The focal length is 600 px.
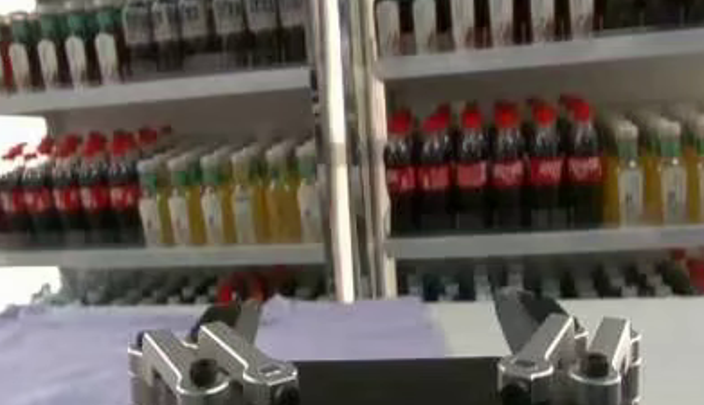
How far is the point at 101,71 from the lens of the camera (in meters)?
0.86

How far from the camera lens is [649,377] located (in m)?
0.40

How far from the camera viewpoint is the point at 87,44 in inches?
34.01

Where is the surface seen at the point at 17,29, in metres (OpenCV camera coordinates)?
(-0.502, -0.259, 0.891)

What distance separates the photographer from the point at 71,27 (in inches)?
33.92

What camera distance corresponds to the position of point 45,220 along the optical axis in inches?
35.53

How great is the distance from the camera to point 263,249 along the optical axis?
2.559 feet

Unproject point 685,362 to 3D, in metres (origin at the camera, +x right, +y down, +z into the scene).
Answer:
(0.231, 0.111, 0.411)

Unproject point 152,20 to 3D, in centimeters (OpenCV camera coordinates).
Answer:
(-27.9, -25.3, 82.7)

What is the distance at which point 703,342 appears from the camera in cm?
43.3

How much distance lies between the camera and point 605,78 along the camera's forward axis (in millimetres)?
868

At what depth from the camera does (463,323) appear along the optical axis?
477 mm

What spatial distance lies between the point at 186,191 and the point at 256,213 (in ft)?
0.34
